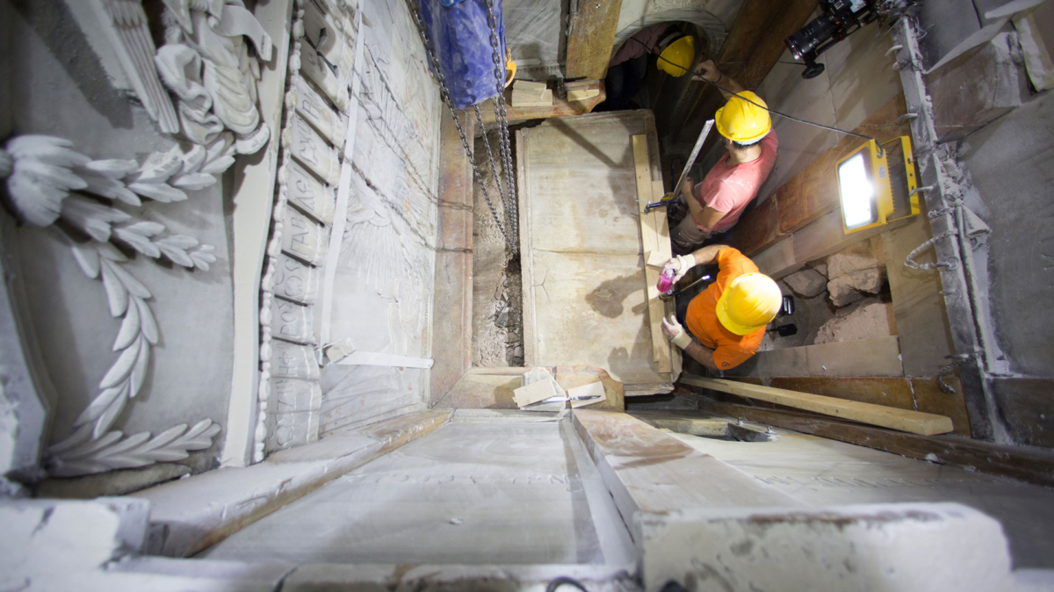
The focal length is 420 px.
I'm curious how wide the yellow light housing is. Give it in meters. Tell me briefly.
Around 0.35 metres across.
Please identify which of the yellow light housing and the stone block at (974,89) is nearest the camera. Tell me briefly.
The stone block.
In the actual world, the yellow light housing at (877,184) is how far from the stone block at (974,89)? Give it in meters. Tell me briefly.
It's about 0.36 metres.
